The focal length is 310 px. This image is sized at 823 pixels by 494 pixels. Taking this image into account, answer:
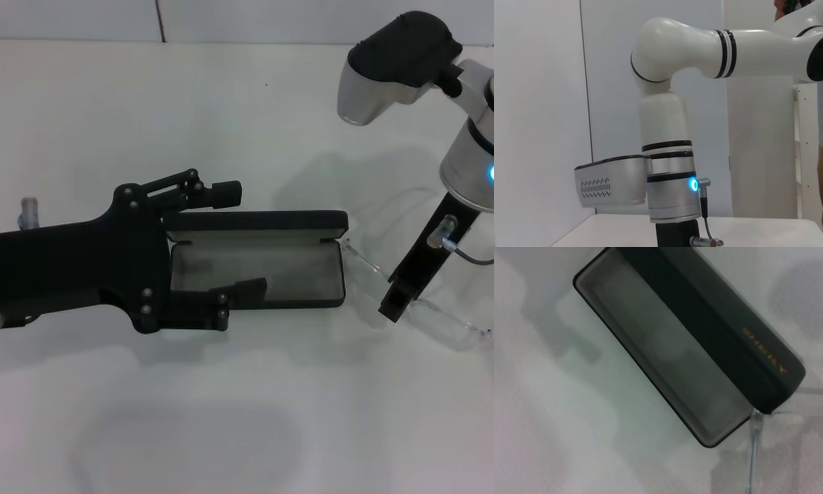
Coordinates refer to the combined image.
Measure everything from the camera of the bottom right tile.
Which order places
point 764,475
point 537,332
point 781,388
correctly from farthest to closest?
point 537,332, point 764,475, point 781,388

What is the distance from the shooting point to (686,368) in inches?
8.68

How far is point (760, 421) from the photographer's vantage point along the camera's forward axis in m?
0.208

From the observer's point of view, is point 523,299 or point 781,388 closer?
point 781,388

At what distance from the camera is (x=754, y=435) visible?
0.207 metres

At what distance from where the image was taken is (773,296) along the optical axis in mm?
218

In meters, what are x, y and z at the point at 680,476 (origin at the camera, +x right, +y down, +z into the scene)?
(0.012, 0.071, 0.211)

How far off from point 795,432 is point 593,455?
13.9 centimetres

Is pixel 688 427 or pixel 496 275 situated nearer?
pixel 688 427

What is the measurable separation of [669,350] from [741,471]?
0.311 ft

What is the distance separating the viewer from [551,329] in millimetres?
244

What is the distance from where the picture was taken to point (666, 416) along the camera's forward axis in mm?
219

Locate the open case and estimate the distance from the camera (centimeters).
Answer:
(668, 345), 22.5 centimeters

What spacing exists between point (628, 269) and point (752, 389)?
0.441 ft

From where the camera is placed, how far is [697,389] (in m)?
0.217

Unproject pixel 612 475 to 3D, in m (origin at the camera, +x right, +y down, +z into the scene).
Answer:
(-0.035, 0.073, 0.218)

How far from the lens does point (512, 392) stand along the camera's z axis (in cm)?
24.1

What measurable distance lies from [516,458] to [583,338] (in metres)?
0.102
